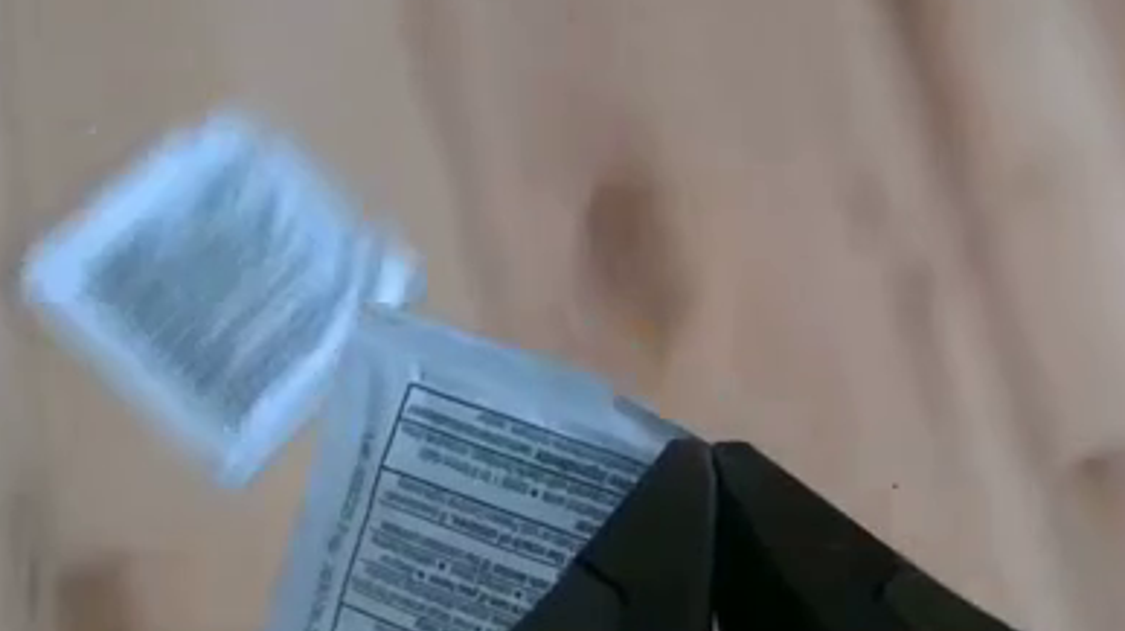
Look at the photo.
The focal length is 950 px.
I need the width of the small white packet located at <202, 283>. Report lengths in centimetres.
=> 5.6
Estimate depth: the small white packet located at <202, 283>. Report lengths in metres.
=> 0.173
